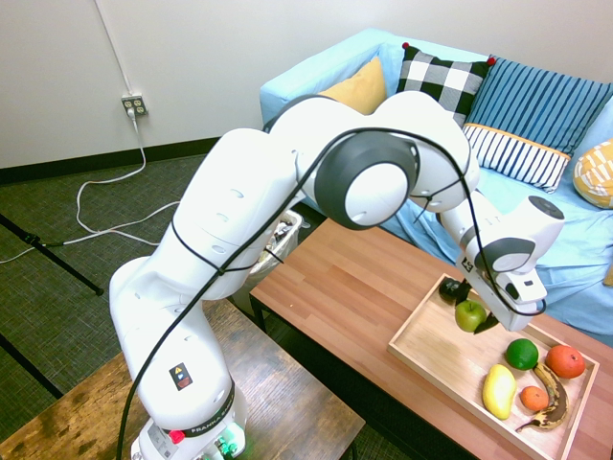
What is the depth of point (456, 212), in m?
0.71
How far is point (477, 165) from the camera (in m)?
0.51
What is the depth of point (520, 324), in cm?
74.5
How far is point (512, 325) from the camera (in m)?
0.75
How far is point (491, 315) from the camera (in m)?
0.81
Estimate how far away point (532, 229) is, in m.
0.66
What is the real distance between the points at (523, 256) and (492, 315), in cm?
20.4
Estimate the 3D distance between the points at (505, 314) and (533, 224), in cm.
21.3
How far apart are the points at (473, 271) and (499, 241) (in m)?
0.22
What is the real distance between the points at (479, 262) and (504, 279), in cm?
11.3
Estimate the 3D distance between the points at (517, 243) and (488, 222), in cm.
5.8
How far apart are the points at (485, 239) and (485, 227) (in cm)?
2.2
